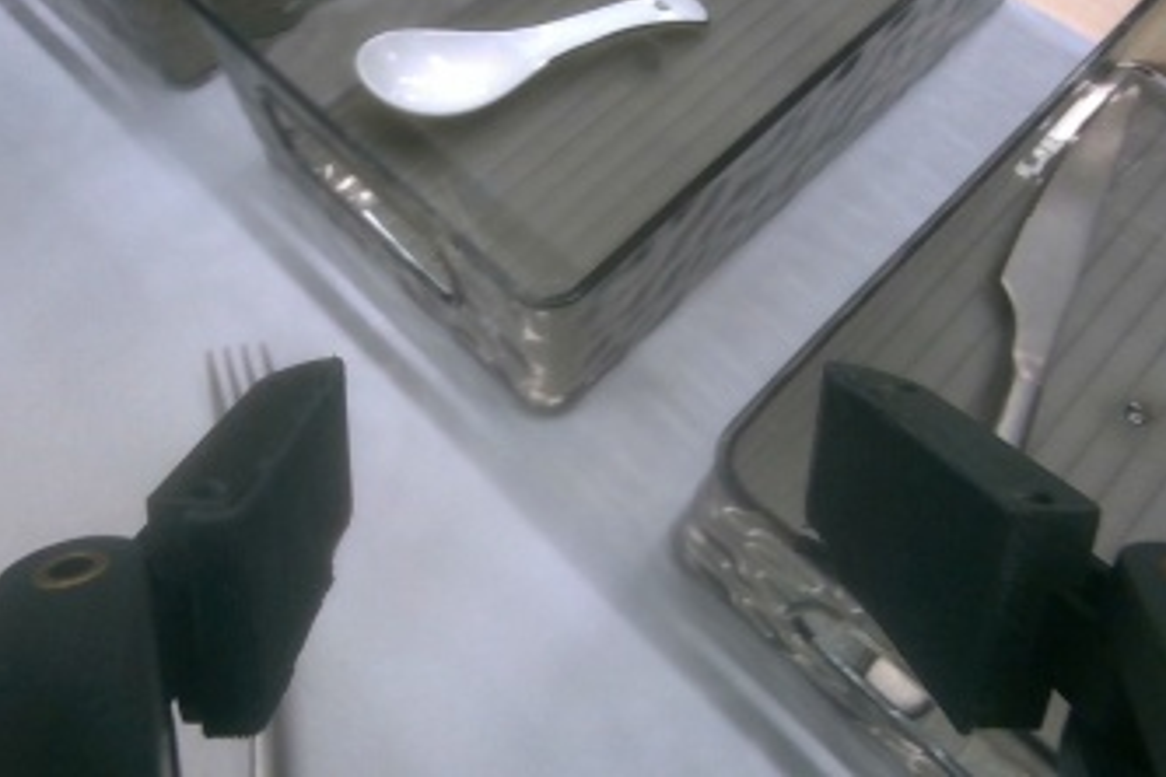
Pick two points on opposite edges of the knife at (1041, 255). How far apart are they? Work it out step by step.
True span: about 2.2 cm
Edge pixels: (1013, 247), (1080, 267)
Span in the image = sqrt((1080 - 1013)^2 + (267 - 247)^2) = 70 px
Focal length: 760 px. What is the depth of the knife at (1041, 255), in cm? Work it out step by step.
Depth = focal length * true span / span in the image = 760 * 2.2 / 70 = 23.9 cm
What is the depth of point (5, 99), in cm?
29.6
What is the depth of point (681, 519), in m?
0.220
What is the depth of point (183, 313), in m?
0.255
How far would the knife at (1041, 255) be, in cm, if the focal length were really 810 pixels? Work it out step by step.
Depth = focal length * true span / span in the image = 810 * 2.2 / 70 = 25.5 cm
